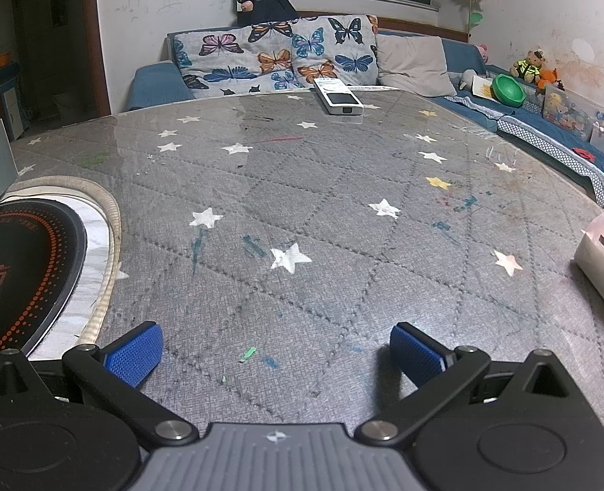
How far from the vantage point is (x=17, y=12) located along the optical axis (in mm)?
2399

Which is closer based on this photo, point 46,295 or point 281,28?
point 46,295

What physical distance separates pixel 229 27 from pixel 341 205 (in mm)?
1863

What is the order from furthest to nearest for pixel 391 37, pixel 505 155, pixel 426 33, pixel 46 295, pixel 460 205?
pixel 426 33, pixel 391 37, pixel 505 155, pixel 460 205, pixel 46 295

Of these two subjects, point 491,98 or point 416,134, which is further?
point 491,98

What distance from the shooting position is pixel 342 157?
32.2cm

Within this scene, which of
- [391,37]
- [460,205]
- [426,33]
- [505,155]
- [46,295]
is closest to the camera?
[46,295]

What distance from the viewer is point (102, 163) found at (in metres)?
0.31

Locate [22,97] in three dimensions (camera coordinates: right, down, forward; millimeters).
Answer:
(-2734, -1477, 2442)

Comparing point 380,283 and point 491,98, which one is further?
point 491,98

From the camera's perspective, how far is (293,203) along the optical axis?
0.830ft

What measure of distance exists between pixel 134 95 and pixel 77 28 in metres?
3.12

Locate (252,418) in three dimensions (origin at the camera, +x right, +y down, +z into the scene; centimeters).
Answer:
(-1.8, 6.8, 12.6)

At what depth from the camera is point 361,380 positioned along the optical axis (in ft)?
0.47

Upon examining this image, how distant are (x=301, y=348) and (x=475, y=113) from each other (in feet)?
7.29

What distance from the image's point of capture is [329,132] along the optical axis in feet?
1.23

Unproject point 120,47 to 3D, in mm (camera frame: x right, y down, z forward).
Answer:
(-977, -1097, 1529)

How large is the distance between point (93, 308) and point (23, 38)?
15.448ft

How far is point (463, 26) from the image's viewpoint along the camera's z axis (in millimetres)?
2542

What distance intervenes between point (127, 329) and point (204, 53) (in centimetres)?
176.4

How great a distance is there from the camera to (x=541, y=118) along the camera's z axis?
1.91 meters

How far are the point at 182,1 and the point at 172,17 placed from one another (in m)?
0.11

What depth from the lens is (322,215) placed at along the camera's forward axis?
0.24m
